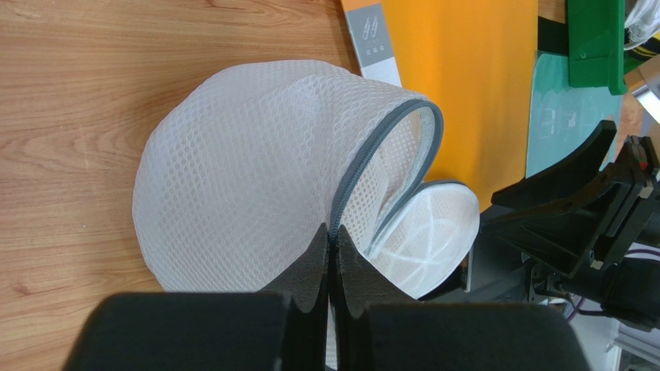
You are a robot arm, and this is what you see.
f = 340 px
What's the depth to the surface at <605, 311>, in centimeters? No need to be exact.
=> I'd say 45 centimeters.
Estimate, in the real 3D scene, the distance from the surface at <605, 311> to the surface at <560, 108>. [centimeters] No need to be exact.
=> approx 28 centimeters
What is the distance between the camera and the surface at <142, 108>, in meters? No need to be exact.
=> About 0.21 meters from the camera.
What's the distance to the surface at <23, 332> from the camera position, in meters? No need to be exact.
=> Its depth is about 0.19 meters.
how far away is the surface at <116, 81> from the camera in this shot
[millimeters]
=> 197 millimeters from the camera.
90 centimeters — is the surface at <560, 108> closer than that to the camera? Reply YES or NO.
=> YES
